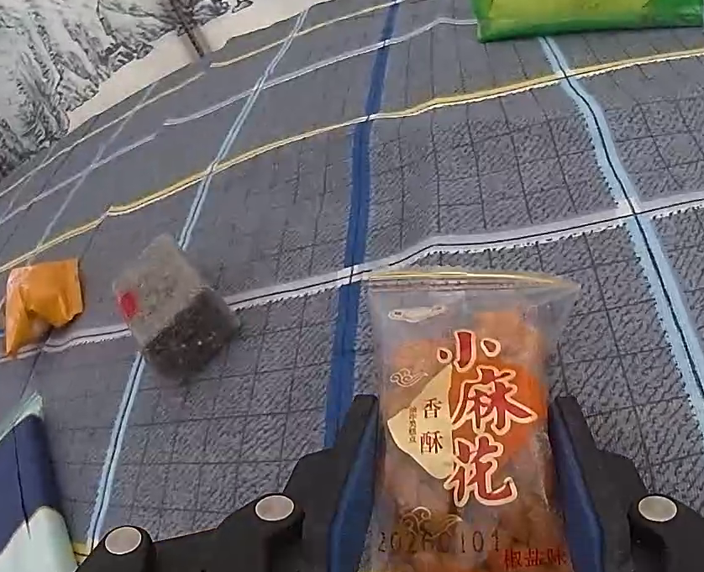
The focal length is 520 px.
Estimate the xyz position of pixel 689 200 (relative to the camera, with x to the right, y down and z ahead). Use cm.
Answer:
(11.4, -3.0, 14.8)

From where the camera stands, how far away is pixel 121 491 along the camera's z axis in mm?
175

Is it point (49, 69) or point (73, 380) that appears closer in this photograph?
point (73, 380)

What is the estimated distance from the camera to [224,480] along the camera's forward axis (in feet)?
0.519

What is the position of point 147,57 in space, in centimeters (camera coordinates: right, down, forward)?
(-32.4, -33.3, 68.6)

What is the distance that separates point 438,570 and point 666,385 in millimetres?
76

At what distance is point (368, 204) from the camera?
0.217 meters

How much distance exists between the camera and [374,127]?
0.262 m

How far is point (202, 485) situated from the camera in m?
0.161

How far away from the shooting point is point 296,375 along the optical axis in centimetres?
17.4

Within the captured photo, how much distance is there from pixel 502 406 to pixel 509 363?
11 millimetres

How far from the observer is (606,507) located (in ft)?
0.241

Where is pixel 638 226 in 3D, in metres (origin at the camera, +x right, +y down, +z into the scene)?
(0.093, -0.020, 0.151)

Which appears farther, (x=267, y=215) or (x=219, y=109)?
(x=219, y=109)

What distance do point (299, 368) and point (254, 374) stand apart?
0.019 m

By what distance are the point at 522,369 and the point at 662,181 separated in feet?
0.345

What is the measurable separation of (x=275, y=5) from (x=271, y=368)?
1.950 feet

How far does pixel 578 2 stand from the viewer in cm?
23.1

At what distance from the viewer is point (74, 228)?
367 millimetres

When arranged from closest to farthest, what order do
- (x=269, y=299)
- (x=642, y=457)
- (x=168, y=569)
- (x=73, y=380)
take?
1. (x=168, y=569)
2. (x=642, y=457)
3. (x=269, y=299)
4. (x=73, y=380)

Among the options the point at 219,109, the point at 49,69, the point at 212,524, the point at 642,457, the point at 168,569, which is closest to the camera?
the point at 168,569

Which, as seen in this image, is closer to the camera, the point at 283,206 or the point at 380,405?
the point at 380,405

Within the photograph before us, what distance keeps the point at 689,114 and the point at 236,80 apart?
0.361m
